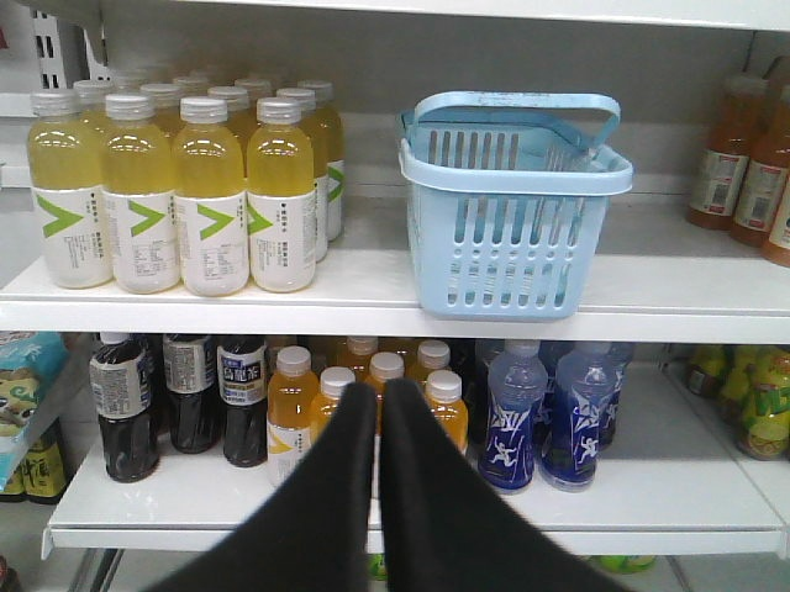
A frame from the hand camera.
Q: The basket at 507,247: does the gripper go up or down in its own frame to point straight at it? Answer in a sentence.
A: For pointing at the basket at 507,247, the required vertical shift in the gripper's own frame is down.
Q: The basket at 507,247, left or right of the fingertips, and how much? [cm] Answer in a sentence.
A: Relative to the jaws, the side-to-side position of the basket at 507,247 is 11.9 cm to the right.
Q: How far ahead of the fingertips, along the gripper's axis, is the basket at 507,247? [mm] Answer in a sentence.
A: In the pointing direction, the distance still to close between the jaws and the basket at 507,247 is 398 mm.
